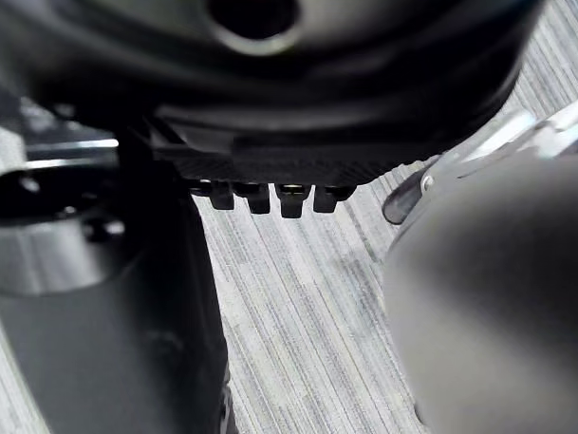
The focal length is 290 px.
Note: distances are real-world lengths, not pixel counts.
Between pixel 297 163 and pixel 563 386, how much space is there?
0.487 feet

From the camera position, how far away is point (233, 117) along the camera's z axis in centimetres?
5.0

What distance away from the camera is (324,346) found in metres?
0.645

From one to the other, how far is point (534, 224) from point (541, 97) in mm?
596

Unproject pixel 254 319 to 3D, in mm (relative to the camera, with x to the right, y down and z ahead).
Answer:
(-83, 247, 687)

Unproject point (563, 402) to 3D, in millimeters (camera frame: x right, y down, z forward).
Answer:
(113, 77, 109)

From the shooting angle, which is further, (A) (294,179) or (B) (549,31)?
(B) (549,31)

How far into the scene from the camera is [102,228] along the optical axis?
4.7cm

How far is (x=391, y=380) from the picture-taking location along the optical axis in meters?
0.608

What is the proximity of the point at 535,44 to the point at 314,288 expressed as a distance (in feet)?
2.209

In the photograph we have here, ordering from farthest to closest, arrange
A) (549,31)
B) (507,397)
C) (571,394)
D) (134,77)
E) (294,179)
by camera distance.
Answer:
(549,31), (507,397), (571,394), (294,179), (134,77)

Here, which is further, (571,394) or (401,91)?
(571,394)

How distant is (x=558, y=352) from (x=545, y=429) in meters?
0.033

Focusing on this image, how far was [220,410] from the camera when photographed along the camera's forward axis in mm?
77

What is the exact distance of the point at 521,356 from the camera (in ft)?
0.425

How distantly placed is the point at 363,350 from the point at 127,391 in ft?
2.160

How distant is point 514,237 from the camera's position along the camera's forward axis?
0.151 m

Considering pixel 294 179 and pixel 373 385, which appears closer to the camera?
pixel 294 179

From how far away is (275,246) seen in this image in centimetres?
67.6

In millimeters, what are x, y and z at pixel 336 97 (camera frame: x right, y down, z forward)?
(8, -20, 48)

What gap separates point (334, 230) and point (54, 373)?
60.7cm

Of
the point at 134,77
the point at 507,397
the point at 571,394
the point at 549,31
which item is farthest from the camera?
the point at 549,31

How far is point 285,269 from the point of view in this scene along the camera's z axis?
2.195 ft
